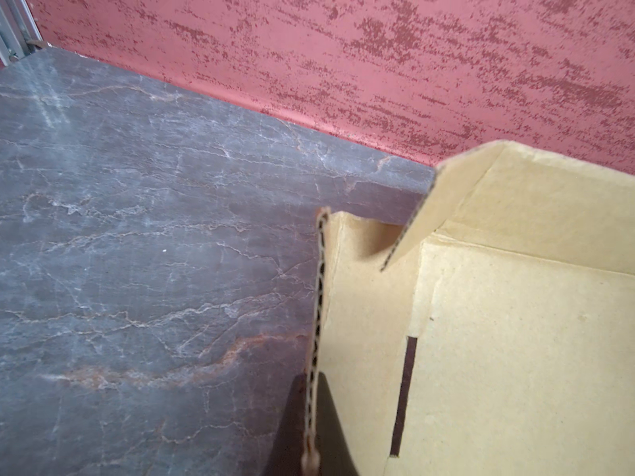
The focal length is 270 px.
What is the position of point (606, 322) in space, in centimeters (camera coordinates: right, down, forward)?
(16.6, 4.6, 16.1)

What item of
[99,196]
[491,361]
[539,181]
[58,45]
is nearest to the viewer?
[539,181]

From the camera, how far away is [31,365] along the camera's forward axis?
144 millimetres

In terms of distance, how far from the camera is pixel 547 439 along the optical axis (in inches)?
5.89

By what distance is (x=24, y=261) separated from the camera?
17.3 centimetres

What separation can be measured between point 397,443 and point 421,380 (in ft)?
0.102

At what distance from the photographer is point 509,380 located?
0.493ft

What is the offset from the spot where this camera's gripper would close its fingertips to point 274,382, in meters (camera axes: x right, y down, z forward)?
(-0.024, 0.037, 0.079)

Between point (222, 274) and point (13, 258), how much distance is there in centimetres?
13.5

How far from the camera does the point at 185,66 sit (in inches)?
13.49

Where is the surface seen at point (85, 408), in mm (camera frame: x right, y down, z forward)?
(-126, 86, 141)

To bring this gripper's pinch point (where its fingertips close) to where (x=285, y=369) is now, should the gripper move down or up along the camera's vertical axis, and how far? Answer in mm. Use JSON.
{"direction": "down", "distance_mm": 32}

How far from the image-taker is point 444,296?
14.5 centimetres

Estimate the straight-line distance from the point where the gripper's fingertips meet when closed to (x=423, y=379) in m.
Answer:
0.077

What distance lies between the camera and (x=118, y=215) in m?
0.209

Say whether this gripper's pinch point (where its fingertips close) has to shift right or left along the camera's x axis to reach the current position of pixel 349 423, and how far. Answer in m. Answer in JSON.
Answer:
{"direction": "right", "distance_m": 0.019}

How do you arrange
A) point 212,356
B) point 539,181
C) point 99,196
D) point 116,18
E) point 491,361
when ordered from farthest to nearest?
point 116,18
point 99,196
point 212,356
point 491,361
point 539,181

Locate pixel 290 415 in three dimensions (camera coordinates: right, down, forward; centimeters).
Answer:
(-0.8, 4.5, 7.3)

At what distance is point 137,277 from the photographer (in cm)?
18.7

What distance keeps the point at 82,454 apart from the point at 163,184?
184 mm

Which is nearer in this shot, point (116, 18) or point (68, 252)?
point (68, 252)

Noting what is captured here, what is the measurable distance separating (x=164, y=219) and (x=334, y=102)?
0.256 metres

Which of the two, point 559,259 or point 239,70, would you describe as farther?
point 239,70

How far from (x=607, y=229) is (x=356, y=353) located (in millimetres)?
141

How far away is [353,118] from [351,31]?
0.315 feet

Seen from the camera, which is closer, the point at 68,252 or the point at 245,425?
the point at 245,425

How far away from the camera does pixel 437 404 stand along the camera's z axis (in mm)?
142
